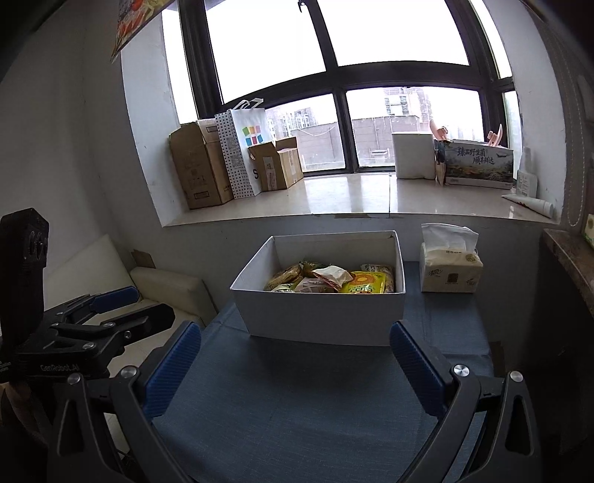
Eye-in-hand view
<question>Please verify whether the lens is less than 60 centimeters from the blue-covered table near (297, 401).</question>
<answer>Yes</answer>
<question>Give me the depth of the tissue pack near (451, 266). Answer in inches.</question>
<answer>14.7 inches</answer>
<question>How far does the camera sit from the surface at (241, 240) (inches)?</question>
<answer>29.3 inches</answer>
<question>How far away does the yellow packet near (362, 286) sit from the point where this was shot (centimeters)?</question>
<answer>36.8 centimeters</answer>
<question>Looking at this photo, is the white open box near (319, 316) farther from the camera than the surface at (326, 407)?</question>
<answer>Yes</answer>
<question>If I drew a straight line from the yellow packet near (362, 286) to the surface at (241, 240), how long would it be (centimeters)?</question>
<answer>48.4 centimeters</answer>
